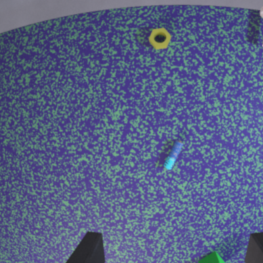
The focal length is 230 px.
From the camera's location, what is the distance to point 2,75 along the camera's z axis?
1.363 ft

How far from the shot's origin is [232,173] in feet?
1.219

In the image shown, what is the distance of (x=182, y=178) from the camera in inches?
15.15

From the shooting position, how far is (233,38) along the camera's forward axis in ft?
1.144

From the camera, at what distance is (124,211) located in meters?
0.406

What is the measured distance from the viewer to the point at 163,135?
382 millimetres

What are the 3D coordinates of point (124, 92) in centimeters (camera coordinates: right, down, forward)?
(-1.2, -6.7, 38.4)

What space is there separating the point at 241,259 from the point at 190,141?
0.288 meters

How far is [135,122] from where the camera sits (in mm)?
387

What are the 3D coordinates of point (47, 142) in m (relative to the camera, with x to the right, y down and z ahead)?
(-0.163, 0.020, 0.414)

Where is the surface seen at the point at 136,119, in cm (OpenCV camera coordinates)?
(0.8, -2.1, 38.6)

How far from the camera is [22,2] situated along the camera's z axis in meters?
1.158

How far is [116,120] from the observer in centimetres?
39.1
